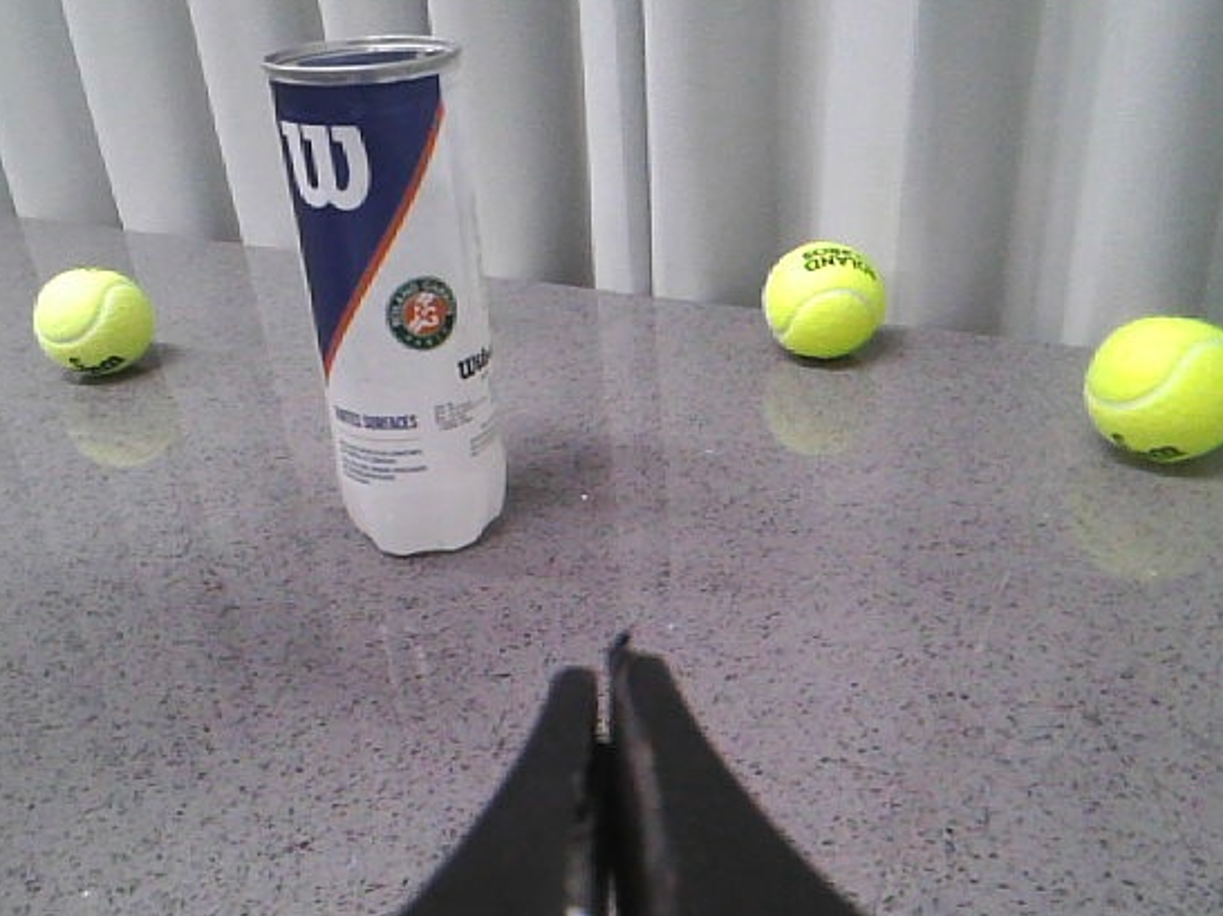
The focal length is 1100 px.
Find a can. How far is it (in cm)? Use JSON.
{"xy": [366, 122], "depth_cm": 38.3}
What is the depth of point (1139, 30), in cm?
57.5
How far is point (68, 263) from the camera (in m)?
0.921
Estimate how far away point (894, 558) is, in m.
0.465
